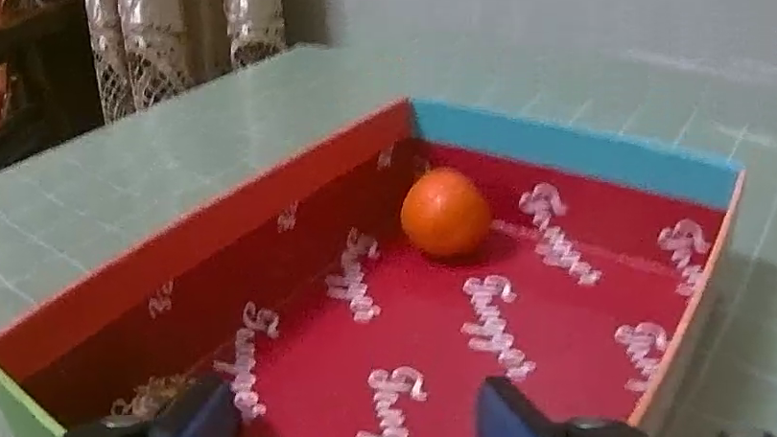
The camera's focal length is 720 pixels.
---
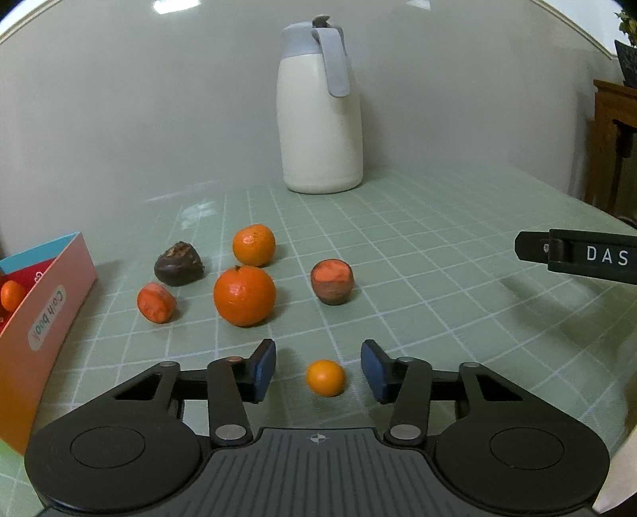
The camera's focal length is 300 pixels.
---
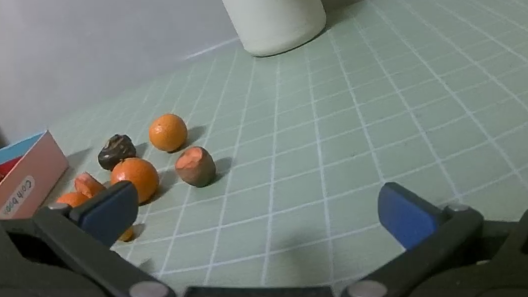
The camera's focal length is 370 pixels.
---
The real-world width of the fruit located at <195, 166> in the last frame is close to 1.3in.
